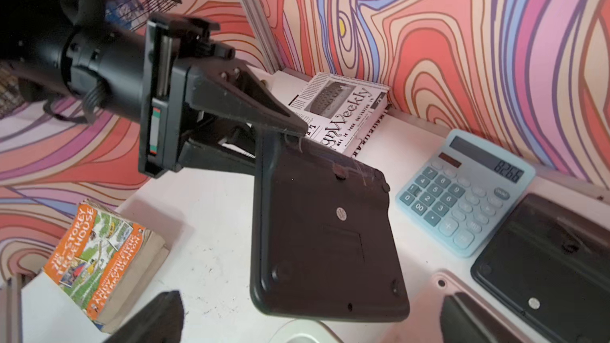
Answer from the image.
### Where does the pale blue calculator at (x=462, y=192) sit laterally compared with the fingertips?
20.0 centimetres to the right.

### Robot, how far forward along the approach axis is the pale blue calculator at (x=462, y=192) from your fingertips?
25.3 centimetres.

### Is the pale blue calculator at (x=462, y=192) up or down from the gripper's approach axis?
Down.

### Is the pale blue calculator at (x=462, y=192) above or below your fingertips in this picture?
Above.

